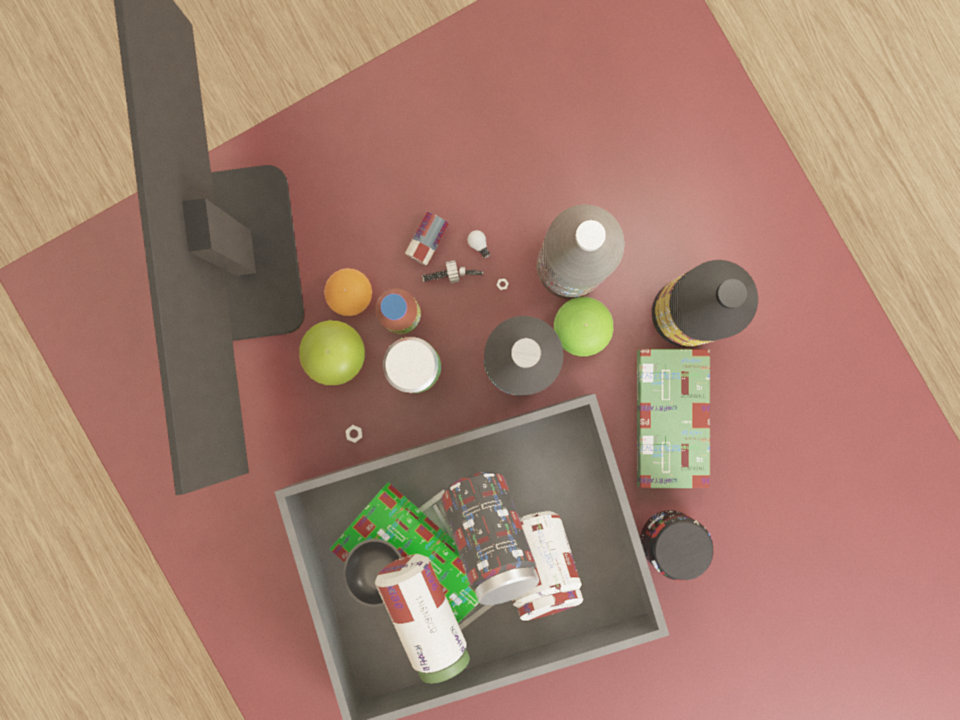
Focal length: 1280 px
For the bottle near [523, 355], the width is 9 centimeters.
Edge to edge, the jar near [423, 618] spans 7 centimeters.
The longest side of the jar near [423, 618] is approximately 15 centimeters.
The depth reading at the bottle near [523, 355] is 134 centimeters.
